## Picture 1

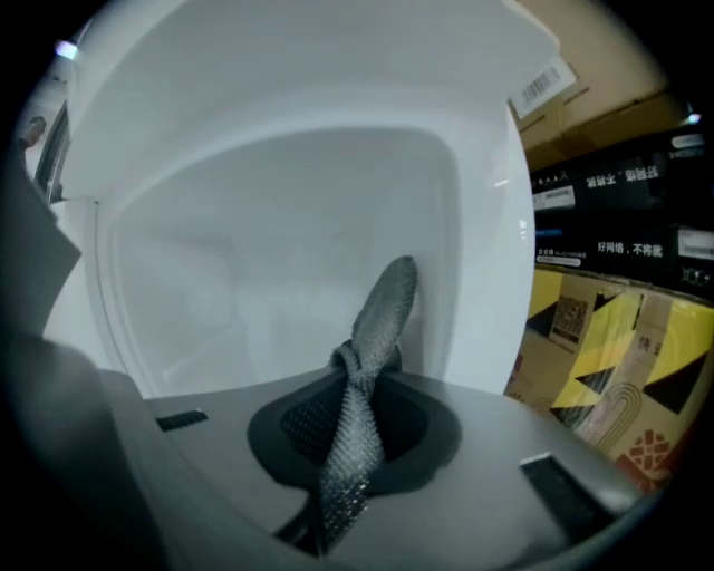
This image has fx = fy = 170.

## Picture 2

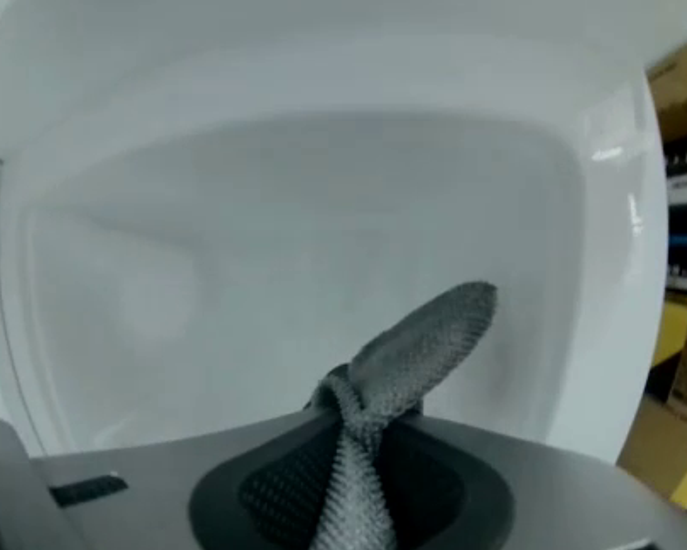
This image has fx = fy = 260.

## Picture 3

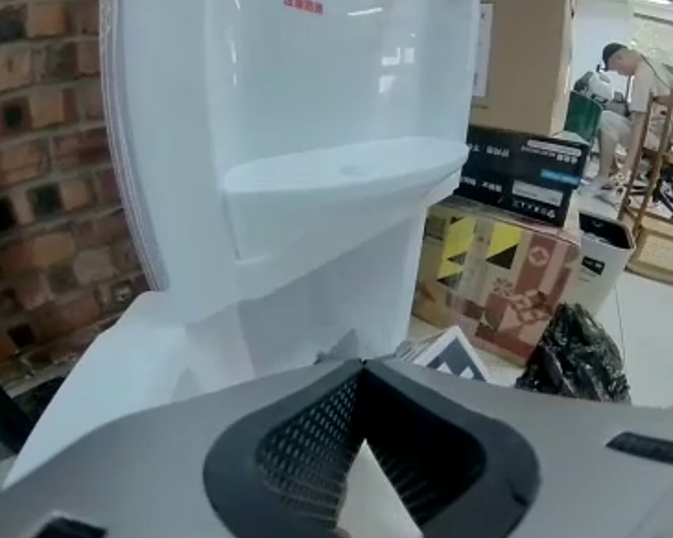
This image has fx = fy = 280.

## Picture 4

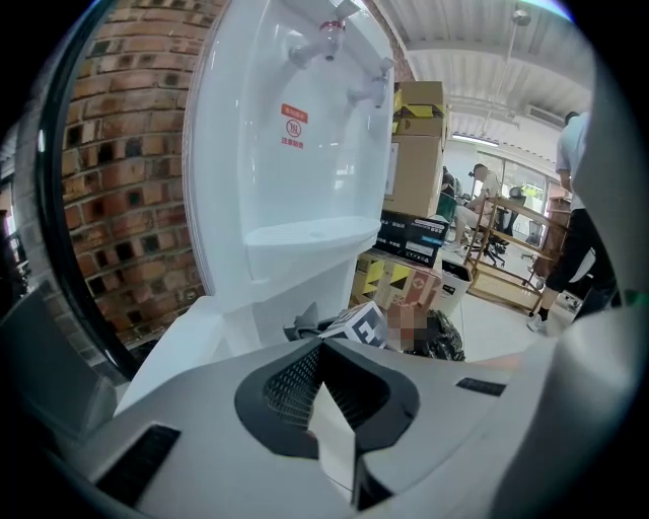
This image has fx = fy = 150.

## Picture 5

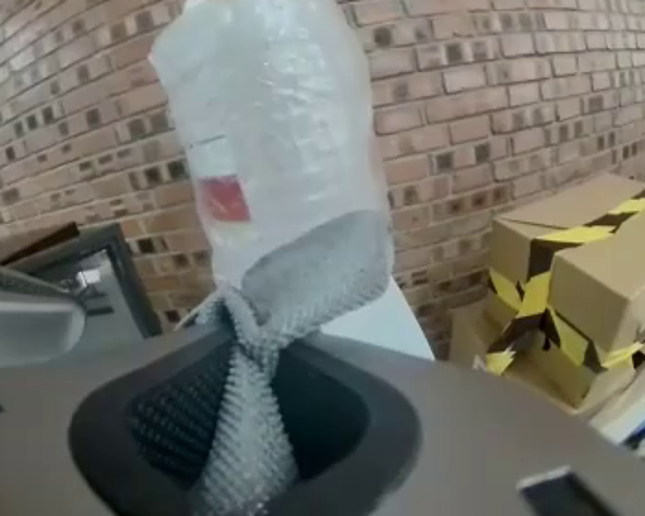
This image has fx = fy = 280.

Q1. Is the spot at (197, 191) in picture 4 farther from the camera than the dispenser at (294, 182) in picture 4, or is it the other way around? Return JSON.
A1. {"answer": "dispenser at (294, 182) in picture 4"}

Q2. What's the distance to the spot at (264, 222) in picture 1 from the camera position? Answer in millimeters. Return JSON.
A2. {"answer_mm": 199}

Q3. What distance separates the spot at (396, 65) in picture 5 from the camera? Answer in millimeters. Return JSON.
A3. {"answer_mm": 505}

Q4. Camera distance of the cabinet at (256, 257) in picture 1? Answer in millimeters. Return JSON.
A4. {"answer_mm": 210}

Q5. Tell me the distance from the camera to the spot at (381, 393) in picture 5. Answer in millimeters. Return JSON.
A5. {"answer_mm": 70}

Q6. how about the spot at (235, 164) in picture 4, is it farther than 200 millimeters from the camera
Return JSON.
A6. {"answer": false}

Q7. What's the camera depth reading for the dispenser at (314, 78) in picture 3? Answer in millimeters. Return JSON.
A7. {"answer_mm": 137}

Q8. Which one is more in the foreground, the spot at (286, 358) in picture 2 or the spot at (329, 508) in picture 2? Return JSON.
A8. {"answer": "spot at (329, 508) in picture 2"}

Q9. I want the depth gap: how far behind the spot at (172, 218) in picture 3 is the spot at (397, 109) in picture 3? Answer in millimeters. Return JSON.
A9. {"answer_mm": 107}

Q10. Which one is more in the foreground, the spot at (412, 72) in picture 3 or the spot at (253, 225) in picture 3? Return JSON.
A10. {"answer": "spot at (253, 225) in picture 3"}

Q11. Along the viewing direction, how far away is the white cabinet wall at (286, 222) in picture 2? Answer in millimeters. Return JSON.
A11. {"answer_mm": 224}

